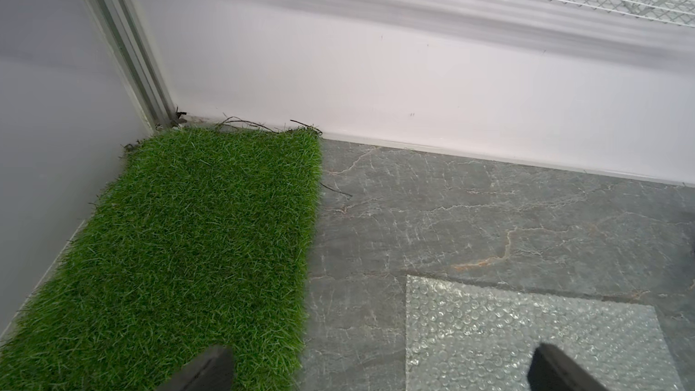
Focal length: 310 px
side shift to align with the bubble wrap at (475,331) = 11.4 centimeters right
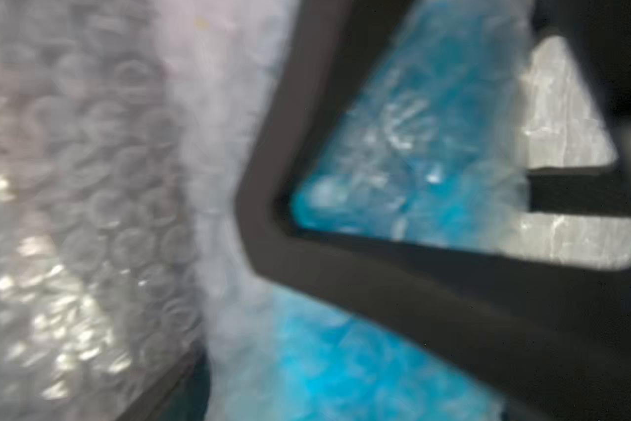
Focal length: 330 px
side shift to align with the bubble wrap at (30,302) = 7.1 centimeters left
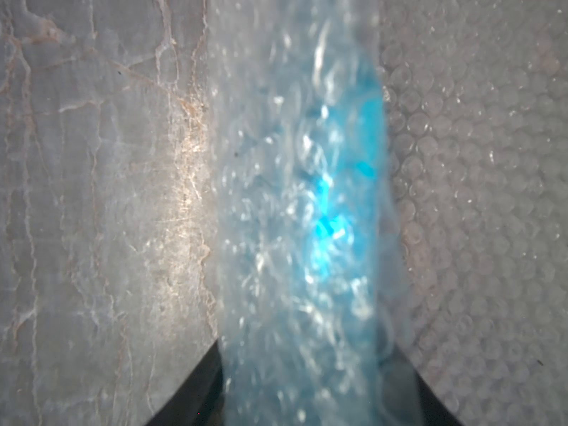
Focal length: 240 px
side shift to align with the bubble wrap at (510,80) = 10.5 centimeters right
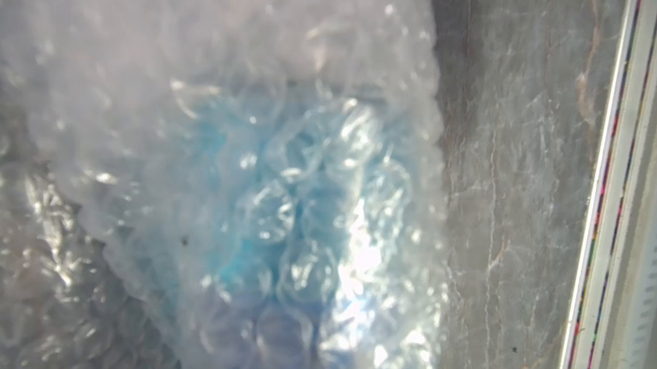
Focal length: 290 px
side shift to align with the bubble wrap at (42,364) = 7.5 centimeters left
